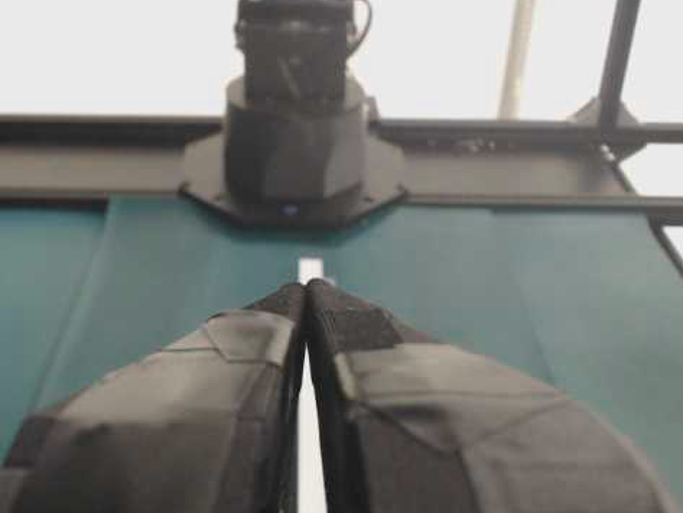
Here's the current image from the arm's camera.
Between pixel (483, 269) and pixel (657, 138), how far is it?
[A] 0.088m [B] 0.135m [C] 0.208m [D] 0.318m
D
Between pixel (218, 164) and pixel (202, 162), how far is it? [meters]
0.014m
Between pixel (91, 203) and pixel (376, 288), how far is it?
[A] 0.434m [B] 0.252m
B
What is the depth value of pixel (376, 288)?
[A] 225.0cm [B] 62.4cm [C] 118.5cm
B
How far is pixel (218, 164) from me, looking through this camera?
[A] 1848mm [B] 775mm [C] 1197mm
B
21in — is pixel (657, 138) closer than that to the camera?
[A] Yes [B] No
B
